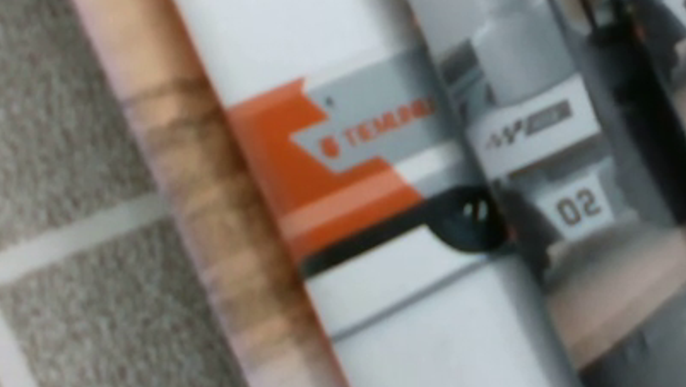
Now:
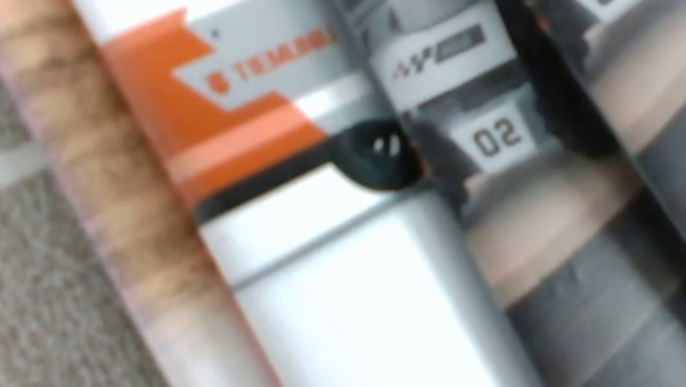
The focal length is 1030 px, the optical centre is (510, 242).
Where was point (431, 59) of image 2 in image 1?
[522, 131]
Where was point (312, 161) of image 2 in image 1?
[408, 223]
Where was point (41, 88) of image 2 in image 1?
[170, 145]
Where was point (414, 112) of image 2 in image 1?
[504, 180]
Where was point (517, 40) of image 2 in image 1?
[601, 115]
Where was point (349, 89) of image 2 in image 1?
[445, 157]
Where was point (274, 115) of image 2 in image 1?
[377, 179]
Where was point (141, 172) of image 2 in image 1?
[253, 227]
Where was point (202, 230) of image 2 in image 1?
[307, 284]
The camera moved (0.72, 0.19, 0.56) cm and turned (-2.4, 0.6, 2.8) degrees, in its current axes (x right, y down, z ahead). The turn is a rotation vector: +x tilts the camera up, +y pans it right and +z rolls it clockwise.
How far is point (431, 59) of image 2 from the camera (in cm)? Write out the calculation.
Same point in image 1: (522, 131)
Lens distortion: small
Corrected for the turn = (522, 131) rotated by (2.4, -0.6, -2.8) degrees = (505, 87)
Disparity in x = 505 − 431 = 74 px
Pixels from centre = 505 − 510 = -5 px
Depth = (focal length × move right − pixels from centre × move ahead) / disparity = (1030 × 0.72 − (-5) × 0.56) / 74 = (741.6 − (-2.8)) / 74 = 744.4 / 74 = 10.1 cm
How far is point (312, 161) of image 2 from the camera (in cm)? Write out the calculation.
Same point in image 1: (408, 223)
Lens distortion: small
Corrected for the turn = (408, 223) rotated by (2.4, -0.6, -2.8) degrees = (395, 185)
Disparity in x = 395 − 312 = 83 px
Pixels from centre = 395 − 510 = -115 px
Depth = (focal length × move right − pixels from centre × move ahead) / disparity = (1030 × 0.72 − (-115) × 0.56) / 83 = (741.6 − (-64.4)) / 83 = 806 / 83 = 9.7 cm
